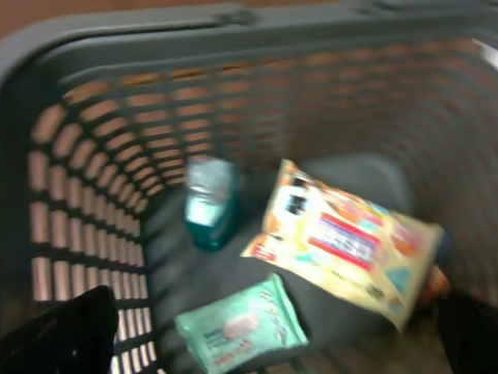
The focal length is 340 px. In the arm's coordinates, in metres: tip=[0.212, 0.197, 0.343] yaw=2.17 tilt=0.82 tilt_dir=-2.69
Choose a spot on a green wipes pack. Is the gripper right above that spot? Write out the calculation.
Green wipes pack: pixel (237, 327)
Going straight down, the gripper lands at: (231, 311)
Gap right in the image ≈ 0.008 m
Gap up in the image ≈ -0.017 m
Image right, in the arm's axes = (cos(yaw), sin(yaw)) = (cos(2.17), sin(2.17)) = (-0.564, 0.826)
Image up, in the arm's axes = (-sin(yaw), cos(yaw)) = (-0.826, -0.564)
Move = gap right × image right + gap up × image up = 0.008 × (-0.564, 0.826) + (-0.017) × (-0.826, -0.564) = (0.010, 0.016) m
New position = tip + move = (0.212, 0.197) + (0.010, 0.016) = (0.222, 0.213) m
Distance to move = √(0.010² + 0.016²) = 0.019 m
Lined up (within 0.02 m)? 0.019 < 0.02, so yes
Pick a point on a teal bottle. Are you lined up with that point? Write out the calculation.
Teal bottle: pixel (213, 203)
Going straight down, the gripper lands at: (231, 311)
Gap right in the image ≈ -0.024 m
Gap up in the image ≈ 0.087 m
Image right, in the arm's axes = (cos(yaw), sin(yaw)) = (cos(2.17), sin(2.17)) = (-0.564, 0.826)
Image up, in the arm's axes = (-sin(yaw), cos(yaw)) = (-0.826, -0.564)
Move = gap right × image right + gap up × image up = -0.024 × (-0.564, 0.826) + 0.087 × (-0.826, -0.564) = (-0.058, -0.069) m
New position = tip + move = (0.212, 0.197) + (-0.058, -0.069) = (0.154, 0.128) m
Distance to move = √((-0.058)² + (-0.069)²) = 0.090 m
Lined up (within 0.02 m)? 0.090 ≥ 0.02, so no
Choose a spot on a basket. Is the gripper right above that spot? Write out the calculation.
Basket: pixel (55, 156)
Going straight down, the gripper lands at: (231, 311)
Gap right in the image ≈ -0.137 m
Gap up in the image ≈ 0.102 m
Image right, in the arm's axes = (cos(yaw), sin(yaw)) = (cos(2.17), sin(2.17)) = (-0.564, 0.826)
Image up, in the arm's axes = (-sin(yaw), cos(yaw)) = (-0.826, -0.564)
Move = gap right × image right + gap up × image up = -0.137 × (-0.564, 0.826) + 0.102 × (-0.826, -0.564) = (-0.007, -0.171) m
New position = tip + move = (0.212, 0.197) + (-0.007, -0.171) = (0.205, 0.026) m
Distance to move = √((-0.007)² + (-0.171)²) = 0.171 m
Lined up (within 0.02 m)? 0.171 ≥ 0.02, so no
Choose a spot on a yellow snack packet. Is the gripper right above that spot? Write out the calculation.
Yellow snack packet: pixel (344, 249)
Going straight down, the gripper lands at: (231, 311)
Gap right in the image ≈ 0.129 m
Gap up in the image ≈ 0.069 m
Image right, in the arm's axes = (cos(yaw), sin(yaw)) = (cos(2.17), sin(2.17)) = (-0.564, 0.826)
Image up, in the arm's axes = (-sin(yaw), cos(yaw)) = (-0.826, -0.564)
Move = gap right × image right + gap up × image up = 0.129 × (-0.564, 0.826) + 0.069 × (-0.826, -0.564) = (-0.130, 0.068) m
New position = tip + move = (0.212, 0.197) + (-0.130, 0.068) = (0.082, 0.265) m
Distance to move = √((-0.130)² + 0.068²) = 0.147 m
Lined up (within 0.02 m)? 0.147 ≥ 0.02, so no
